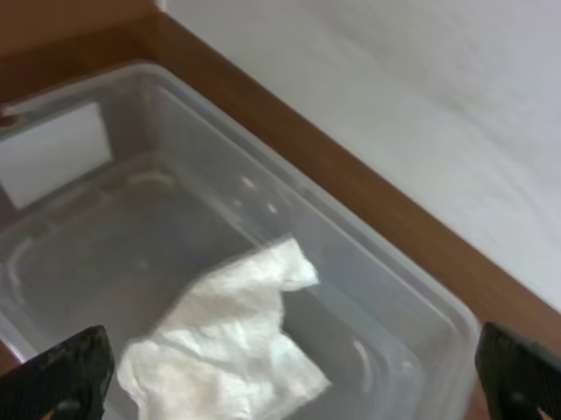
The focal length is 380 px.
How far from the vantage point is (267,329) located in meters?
0.264

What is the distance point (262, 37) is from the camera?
434mm

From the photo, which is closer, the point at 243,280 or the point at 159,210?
the point at 243,280

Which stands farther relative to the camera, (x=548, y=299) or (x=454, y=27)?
(x=548, y=299)

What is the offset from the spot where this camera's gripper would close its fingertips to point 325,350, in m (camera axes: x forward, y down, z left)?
(0.213, 0.081, -0.034)

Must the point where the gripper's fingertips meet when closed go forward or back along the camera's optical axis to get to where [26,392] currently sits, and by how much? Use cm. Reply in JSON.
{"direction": "back", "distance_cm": 2.7}

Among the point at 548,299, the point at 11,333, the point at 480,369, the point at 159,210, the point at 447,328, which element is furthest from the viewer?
the point at 548,299

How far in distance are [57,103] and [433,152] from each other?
33.4cm

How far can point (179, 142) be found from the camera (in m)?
0.365

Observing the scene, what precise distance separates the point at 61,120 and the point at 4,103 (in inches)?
5.95

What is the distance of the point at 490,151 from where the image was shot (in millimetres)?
339

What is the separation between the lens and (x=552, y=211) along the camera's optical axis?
0.334m

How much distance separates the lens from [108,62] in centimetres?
46.0

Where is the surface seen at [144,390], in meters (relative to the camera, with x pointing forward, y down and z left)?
(0.233, 0.110, 0.082)

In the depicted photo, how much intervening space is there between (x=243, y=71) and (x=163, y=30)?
0.135 m

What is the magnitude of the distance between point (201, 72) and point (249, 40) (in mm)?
79

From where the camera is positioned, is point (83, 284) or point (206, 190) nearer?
point (83, 284)

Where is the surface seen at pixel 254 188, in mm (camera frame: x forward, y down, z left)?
(329, -19, 22)

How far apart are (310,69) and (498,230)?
263mm

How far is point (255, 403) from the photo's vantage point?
0.799 ft

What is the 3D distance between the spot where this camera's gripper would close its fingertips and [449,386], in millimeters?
176

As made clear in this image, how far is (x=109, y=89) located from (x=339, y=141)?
0.821 feet

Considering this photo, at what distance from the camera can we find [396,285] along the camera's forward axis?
0.898 feet

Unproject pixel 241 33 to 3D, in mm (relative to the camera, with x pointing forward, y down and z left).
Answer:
(450, -209, 46)

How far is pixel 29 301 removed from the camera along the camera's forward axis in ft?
0.936

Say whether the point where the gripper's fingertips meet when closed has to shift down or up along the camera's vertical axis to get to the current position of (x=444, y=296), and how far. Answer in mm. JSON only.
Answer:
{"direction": "down", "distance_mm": 24}

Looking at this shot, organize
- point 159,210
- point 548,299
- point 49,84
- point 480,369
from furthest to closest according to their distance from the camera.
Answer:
point 49,84 → point 548,299 → point 159,210 → point 480,369
